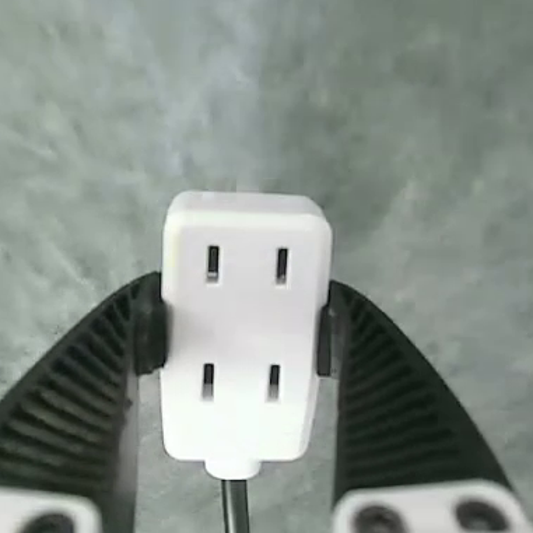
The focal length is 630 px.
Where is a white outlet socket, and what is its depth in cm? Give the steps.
Pixel: (246, 354)
Endpoints: (169, 333), (317, 339)
Size in pixels = sqrt((317 - 169)^2 + (339 - 333)^2) = 148 px
Physical size: about 2.9 cm
Distance from the camera = focal length * physical size / size in pixels = 630 * 2.9 / 148 = 12.3 cm
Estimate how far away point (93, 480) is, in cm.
8.0
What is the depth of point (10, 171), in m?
0.164
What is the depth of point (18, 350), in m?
0.179
